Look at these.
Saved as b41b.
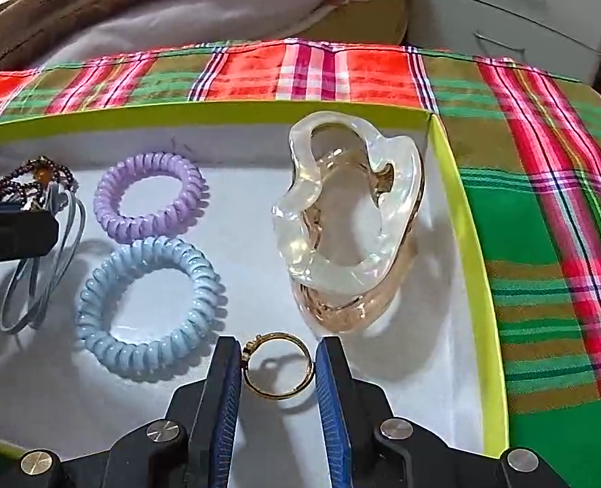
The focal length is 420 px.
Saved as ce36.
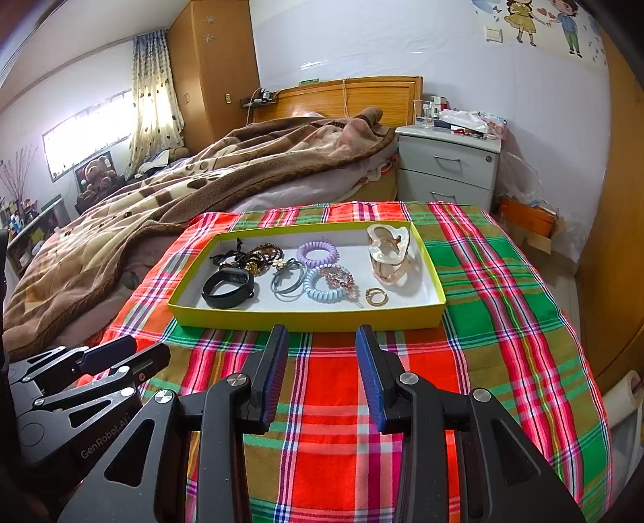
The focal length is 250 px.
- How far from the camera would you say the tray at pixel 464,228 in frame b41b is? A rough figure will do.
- The z-distance from the camera to the tray at pixel 464,228 in frame b41b is 132 millimetres.
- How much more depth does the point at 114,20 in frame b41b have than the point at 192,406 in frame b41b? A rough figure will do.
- Measured from the camera, the point at 114,20 in frame b41b sits behind the point at 192,406 in frame b41b by 324 millimetres.
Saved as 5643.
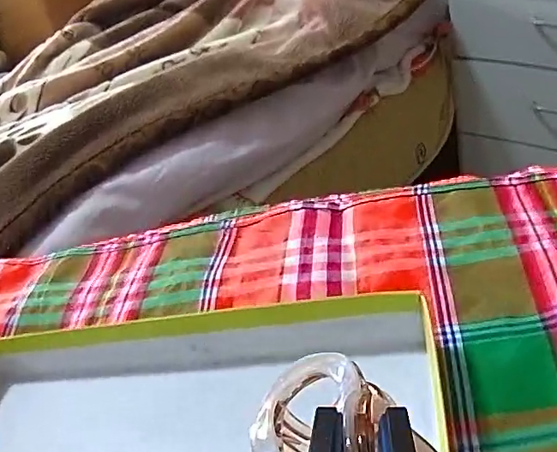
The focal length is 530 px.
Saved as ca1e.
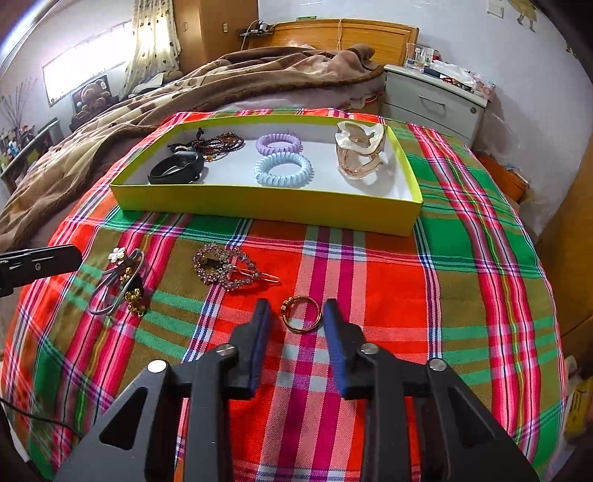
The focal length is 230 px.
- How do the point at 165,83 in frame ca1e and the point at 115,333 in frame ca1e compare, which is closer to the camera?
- From the camera's viewpoint, the closer of the point at 165,83 in frame ca1e and the point at 115,333 in frame ca1e is the point at 115,333 in frame ca1e.
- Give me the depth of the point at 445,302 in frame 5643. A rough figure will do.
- Seen from the camera, the point at 445,302 in frame 5643 lies at a depth of 262 millimetres.
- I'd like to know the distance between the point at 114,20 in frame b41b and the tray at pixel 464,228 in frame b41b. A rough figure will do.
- The direct distance between the point at 114,20 in frame b41b and the tray at pixel 464,228 in frame b41b works out to 468 millimetres.
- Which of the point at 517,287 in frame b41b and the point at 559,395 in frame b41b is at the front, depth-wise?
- Comparing the point at 517,287 in frame b41b and the point at 559,395 in frame b41b, the smaller distance from the camera belongs to the point at 559,395 in frame b41b.
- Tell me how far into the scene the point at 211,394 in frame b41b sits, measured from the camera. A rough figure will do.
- The range from the camera to the point at 211,394 in frame b41b is 89 millimetres.
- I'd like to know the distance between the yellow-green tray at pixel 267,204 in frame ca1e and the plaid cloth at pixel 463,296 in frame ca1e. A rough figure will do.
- Straight-line distance, the yellow-green tray at pixel 267,204 in frame ca1e to the plaid cloth at pixel 463,296 in frame ca1e: 153 millimetres.
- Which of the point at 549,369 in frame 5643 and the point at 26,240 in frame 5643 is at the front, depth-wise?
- Between the point at 549,369 in frame 5643 and the point at 26,240 in frame 5643, the one closer to the camera is the point at 549,369 in frame 5643.
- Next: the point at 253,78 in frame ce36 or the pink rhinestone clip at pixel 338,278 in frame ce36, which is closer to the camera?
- From the camera's viewpoint, the closer of the point at 253,78 in frame ce36 and the pink rhinestone clip at pixel 338,278 in frame ce36 is the pink rhinestone clip at pixel 338,278 in frame ce36.
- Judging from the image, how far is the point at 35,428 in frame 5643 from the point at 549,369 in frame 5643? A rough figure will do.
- From the point at 35,428 in frame 5643 to the point at 549,369 in frame 5643 it is 274 millimetres.
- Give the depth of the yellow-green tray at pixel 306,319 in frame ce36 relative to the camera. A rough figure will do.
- The yellow-green tray at pixel 306,319 in frame ce36 lies at roughly 212 millimetres from the camera.
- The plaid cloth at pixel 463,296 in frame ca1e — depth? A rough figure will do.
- Relative to the camera, the plaid cloth at pixel 463,296 in frame ca1e sits at a depth of 124 millimetres.
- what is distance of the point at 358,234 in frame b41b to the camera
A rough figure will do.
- From the lens, the point at 358,234 in frame b41b is about 164 millimetres away.
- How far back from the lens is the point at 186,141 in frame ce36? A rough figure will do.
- The distance from the camera to the point at 186,141 in frame ce36 is 2013 millimetres.
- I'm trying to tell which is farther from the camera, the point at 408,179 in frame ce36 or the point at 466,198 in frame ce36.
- From the camera's viewpoint, the farther of the point at 408,179 in frame ce36 and the point at 466,198 in frame ce36 is the point at 408,179 in frame ce36.
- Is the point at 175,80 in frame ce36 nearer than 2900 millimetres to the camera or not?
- yes
